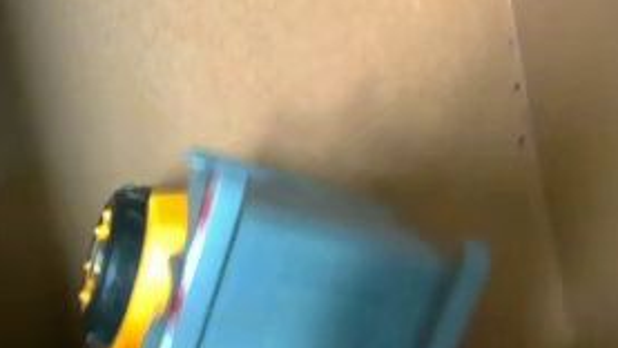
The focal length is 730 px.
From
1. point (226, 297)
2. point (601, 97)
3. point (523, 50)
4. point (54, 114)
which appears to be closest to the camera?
point (226, 297)

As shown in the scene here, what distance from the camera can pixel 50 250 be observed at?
0.170m

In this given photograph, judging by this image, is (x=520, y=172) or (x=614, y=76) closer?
(x=614, y=76)

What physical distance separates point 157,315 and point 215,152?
7.3 centimetres

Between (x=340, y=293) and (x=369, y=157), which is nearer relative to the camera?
(x=340, y=293)

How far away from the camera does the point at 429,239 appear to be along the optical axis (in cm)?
20.4

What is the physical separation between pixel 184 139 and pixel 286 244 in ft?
0.246

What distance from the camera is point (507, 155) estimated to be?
213 mm

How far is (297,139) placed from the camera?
191 mm

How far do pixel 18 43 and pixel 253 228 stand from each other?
0.090 meters

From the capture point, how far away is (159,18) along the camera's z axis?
7.03 inches

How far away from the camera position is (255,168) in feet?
0.615

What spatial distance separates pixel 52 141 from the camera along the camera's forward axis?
0.170 metres

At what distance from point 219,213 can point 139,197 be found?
26mm

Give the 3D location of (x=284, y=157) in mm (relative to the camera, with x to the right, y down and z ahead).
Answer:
(-7, -4, 190)

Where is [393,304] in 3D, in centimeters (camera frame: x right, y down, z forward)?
(1.4, 2.2, 12.1)

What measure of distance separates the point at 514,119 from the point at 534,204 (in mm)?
26

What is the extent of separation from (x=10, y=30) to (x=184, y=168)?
0.052 m

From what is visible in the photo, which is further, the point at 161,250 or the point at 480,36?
the point at 480,36

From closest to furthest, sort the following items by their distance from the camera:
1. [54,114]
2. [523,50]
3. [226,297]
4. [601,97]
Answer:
[226,297] < [54,114] < [601,97] < [523,50]

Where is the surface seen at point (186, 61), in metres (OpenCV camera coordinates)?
(-0.031, -0.028, 0.181)

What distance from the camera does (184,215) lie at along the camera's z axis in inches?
4.84

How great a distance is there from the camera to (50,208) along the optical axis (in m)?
0.170
